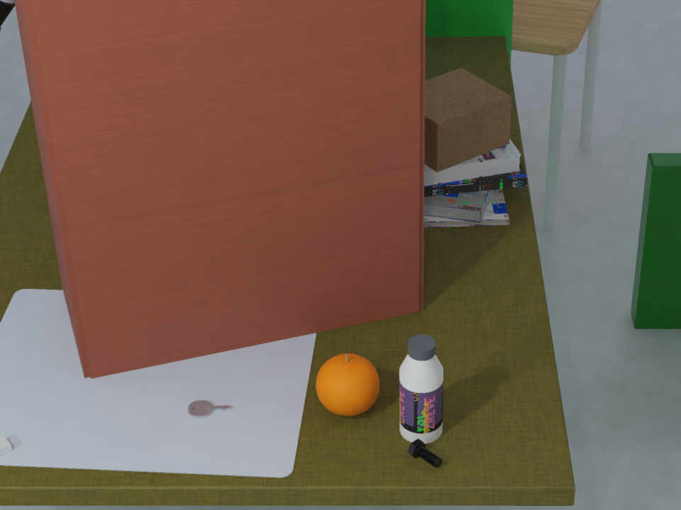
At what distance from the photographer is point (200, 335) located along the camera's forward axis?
173.0cm

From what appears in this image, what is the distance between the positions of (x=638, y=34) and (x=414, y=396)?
8.658 ft

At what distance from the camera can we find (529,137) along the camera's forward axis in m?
3.533

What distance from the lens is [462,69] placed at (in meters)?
2.038

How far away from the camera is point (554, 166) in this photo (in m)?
3.096

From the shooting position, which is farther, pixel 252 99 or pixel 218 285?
pixel 218 285

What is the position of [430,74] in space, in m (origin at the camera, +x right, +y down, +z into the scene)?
(0.145, -0.293, 2.340)

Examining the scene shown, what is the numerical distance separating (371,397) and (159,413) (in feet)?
0.812

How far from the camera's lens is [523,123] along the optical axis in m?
3.592

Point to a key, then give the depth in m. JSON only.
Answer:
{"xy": [204, 409], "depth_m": 1.661}

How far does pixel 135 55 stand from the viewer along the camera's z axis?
4.945ft

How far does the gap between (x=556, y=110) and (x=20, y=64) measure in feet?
5.327

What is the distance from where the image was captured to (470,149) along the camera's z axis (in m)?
1.970

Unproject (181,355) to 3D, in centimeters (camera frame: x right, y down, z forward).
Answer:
(-19.1, 12.2, 173.8)

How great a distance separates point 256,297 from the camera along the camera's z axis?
5.654 feet

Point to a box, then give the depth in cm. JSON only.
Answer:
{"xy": [463, 119], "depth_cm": 193.5}

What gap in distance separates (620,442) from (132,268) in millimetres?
1264

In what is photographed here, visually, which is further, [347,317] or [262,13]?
[347,317]
